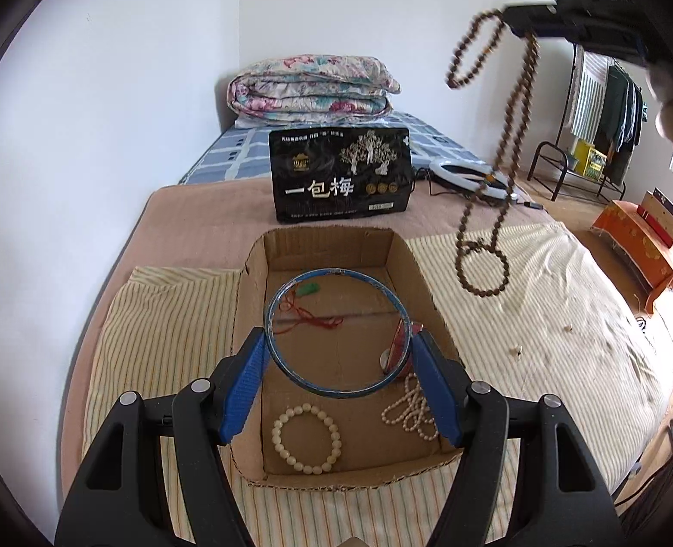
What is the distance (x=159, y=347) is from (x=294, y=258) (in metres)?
0.197

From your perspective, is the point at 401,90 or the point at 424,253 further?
the point at 401,90

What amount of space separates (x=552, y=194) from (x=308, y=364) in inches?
87.64

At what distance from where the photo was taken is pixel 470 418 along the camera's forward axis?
2.45 inches

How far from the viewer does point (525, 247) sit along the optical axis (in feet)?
1.323

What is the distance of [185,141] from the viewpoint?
621 millimetres

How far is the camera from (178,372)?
224 millimetres

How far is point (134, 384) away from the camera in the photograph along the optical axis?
20.3 cm

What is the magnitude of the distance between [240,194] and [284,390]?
40.4 cm

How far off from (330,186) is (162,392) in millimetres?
370

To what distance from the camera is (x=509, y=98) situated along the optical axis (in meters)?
1.347

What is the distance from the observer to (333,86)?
0.909m

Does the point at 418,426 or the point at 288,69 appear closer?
the point at 418,426

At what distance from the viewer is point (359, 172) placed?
41.2 cm

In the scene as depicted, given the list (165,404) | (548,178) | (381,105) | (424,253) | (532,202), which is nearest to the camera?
(165,404)

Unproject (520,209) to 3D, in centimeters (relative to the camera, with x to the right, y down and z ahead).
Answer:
(44.8, -15.1, 52.0)

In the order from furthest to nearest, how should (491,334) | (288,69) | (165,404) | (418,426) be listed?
(288,69) > (491,334) > (418,426) > (165,404)

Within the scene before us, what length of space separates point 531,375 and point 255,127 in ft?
3.884

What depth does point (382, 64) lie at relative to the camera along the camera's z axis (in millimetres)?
863

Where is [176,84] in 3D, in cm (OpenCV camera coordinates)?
(-43.8, -50.8, 48.2)

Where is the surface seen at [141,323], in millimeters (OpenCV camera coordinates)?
(-241, 64, 258)

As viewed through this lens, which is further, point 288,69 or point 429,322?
point 288,69

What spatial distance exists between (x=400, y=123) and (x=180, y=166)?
103.9 centimetres
